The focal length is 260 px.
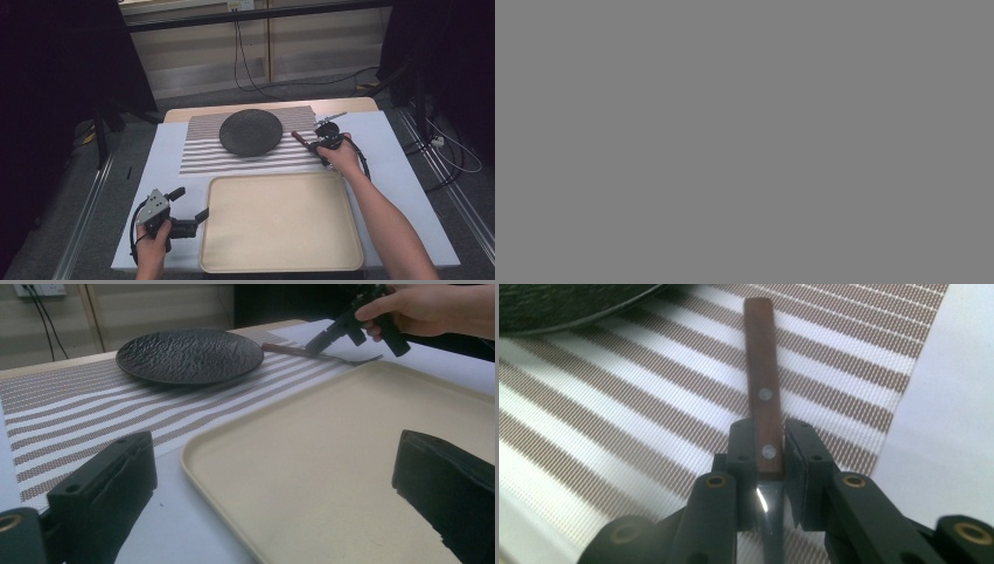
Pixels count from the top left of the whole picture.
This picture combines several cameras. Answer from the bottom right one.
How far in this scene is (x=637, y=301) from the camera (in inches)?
5.01

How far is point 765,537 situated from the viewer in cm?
8.6

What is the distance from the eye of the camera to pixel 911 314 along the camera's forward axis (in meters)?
0.140

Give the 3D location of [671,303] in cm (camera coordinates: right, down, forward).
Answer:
(-4.5, -7.3, 15.6)

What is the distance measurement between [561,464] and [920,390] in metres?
0.173

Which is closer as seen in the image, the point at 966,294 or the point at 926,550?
the point at 926,550

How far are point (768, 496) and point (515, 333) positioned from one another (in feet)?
0.473

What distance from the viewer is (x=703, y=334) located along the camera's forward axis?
0.145 m

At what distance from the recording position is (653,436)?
123mm

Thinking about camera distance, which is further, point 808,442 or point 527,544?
point 527,544

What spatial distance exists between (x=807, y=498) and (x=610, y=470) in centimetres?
9.1

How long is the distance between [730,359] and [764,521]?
0.085 meters

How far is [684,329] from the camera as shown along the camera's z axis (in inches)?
5.80

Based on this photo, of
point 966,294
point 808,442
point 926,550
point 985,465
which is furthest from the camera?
point 966,294

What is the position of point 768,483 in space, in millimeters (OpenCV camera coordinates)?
(7, 20, 88)

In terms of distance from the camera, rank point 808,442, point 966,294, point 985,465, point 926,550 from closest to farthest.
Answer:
point 926,550, point 808,442, point 985,465, point 966,294

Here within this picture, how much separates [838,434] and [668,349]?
9.9 cm

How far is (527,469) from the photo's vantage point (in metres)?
0.121

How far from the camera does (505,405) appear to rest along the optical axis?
136 millimetres

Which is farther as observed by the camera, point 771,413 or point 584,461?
point 584,461

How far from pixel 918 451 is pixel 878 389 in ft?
0.108

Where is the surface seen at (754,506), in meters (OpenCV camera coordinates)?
(0.002, 0.024, 0.074)

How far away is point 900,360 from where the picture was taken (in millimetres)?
129
